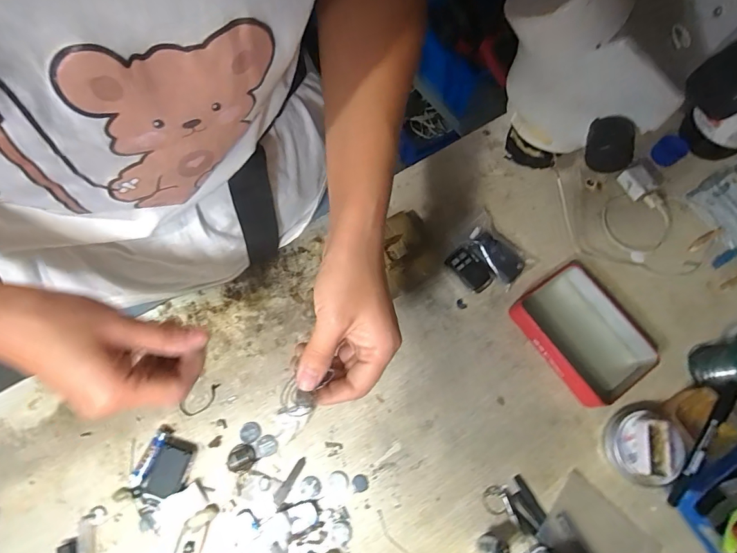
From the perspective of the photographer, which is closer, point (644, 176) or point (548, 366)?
point (548, 366)

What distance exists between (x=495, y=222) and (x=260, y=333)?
30.4cm

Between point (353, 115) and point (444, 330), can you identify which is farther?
point (444, 330)

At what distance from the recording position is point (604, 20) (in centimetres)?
24.3

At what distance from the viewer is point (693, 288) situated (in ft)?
1.541

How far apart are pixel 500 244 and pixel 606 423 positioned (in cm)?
21.6

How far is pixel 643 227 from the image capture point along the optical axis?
48.4 cm

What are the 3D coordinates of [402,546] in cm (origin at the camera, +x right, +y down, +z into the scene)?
(3.1, 24.7, 36.7)

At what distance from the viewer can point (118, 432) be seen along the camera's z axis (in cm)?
39.2

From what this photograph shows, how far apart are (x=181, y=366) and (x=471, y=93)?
1.009 meters

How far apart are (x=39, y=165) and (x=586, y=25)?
303 millimetres

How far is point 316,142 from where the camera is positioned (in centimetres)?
36.9

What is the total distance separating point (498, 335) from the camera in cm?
44.1

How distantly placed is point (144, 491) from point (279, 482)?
123 mm

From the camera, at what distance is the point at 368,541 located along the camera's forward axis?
368mm

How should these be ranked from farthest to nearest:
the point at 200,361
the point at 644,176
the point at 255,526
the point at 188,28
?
the point at 644,176
the point at 255,526
the point at 200,361
the point at 188,28

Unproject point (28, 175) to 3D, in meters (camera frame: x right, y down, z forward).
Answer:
(-0.151, -0.045, 0.178)

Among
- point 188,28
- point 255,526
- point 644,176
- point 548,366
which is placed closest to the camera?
point 188,28

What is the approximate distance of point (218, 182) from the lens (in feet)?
0.988

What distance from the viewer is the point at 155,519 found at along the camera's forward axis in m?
0.362

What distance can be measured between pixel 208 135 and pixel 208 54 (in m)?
0.048

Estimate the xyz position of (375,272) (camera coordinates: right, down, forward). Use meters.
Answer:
(0.004, -0.003, 0.257)

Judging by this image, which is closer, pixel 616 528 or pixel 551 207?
pixel 616 528
